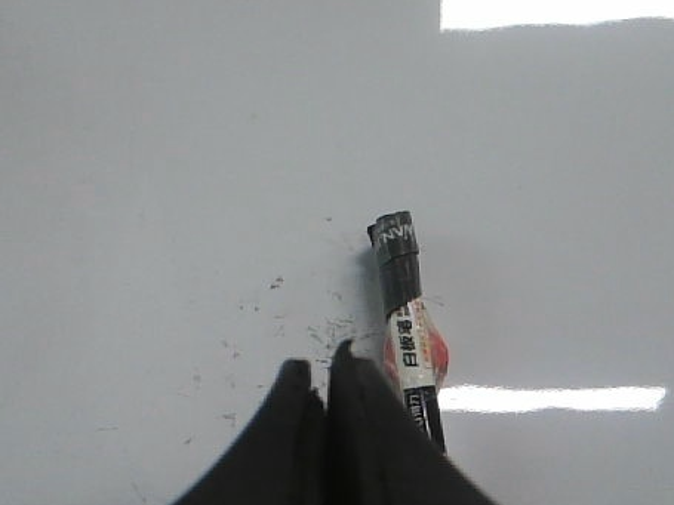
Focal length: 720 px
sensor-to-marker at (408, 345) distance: 0.317 m.
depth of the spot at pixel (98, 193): 0.367 m.
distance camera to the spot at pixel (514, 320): 0.344 m.
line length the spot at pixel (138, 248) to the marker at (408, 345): 0.142 m.
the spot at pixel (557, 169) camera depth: 0.361 m.
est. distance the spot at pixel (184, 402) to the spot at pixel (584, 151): 0.229 m.
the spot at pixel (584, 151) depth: 0.362 m.
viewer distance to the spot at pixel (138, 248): 0.359 m.
